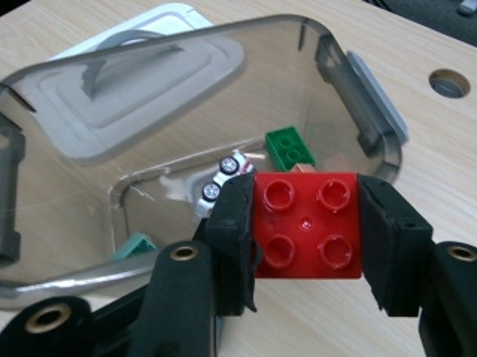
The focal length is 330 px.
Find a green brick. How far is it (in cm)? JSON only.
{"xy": [289, 152], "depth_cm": 31.2}
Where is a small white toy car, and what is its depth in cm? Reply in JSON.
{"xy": [236, 165], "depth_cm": 27.8}
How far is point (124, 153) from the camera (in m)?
0.32
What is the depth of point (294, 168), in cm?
29.3
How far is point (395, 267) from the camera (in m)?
0.07
